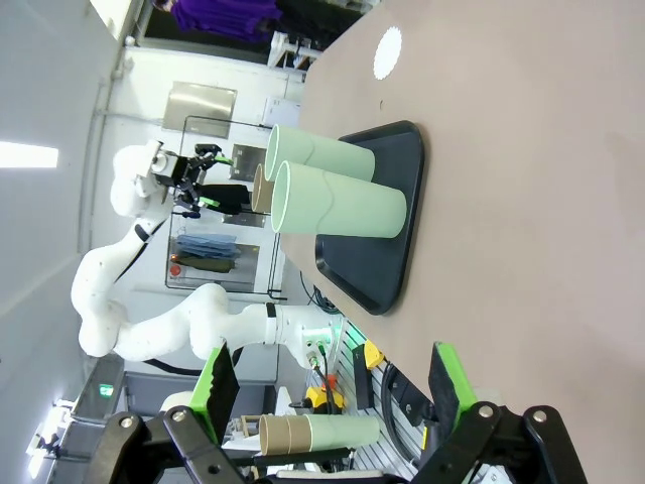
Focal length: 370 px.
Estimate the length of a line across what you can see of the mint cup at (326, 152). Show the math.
Actual span ~ 16.7 cm
Edges: (266, 152), (373, 153)
Span in pixels = sqrt((373 - 266)**2 + (153 - 152)**2) = 107 px
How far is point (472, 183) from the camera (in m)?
0.344
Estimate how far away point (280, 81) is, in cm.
407.6
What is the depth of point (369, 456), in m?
0.746
